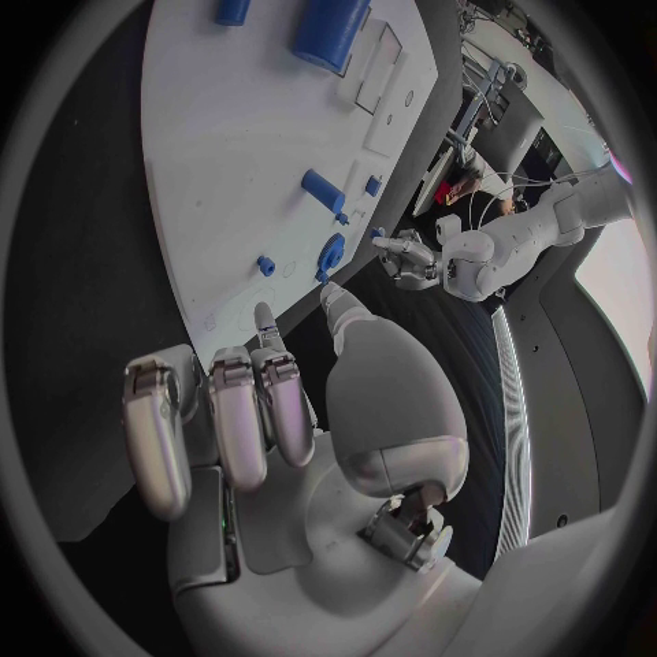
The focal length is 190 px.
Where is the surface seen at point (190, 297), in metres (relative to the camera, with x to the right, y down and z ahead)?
(-0.094, -0.017, 0.112)

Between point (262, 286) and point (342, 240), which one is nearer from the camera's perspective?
point (262, 286)

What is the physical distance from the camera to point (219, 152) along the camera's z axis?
74 millimetres

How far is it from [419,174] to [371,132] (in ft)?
1.590

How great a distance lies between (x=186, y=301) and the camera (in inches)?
4.36

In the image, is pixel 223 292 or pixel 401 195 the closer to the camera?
pixel 223 292

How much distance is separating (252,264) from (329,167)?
10.9 cm

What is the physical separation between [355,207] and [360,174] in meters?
0.057

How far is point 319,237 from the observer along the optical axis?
24.3cm

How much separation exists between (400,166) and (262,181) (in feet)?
1.227

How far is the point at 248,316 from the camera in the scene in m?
0.217

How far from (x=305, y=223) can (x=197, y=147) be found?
0.437 feet

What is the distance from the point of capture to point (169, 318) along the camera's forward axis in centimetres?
12.5

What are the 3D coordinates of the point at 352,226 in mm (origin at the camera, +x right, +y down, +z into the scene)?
(55, -148, 317)

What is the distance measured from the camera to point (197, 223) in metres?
0.088

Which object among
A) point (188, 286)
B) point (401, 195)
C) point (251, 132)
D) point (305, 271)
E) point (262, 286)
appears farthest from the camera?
point (401, 195)

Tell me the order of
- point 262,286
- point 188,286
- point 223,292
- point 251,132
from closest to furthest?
point 251,132, point 188,286, point 223,292, point 262,286

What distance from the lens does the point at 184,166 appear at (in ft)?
0.208

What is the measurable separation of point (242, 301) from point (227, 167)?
0.122m

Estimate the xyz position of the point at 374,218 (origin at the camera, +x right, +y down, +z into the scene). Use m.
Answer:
(0.129, -0.217, 0.419)

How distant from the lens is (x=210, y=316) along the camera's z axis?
0.157m

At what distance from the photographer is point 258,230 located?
13.3 cm

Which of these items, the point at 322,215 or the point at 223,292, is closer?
the point at 223,292
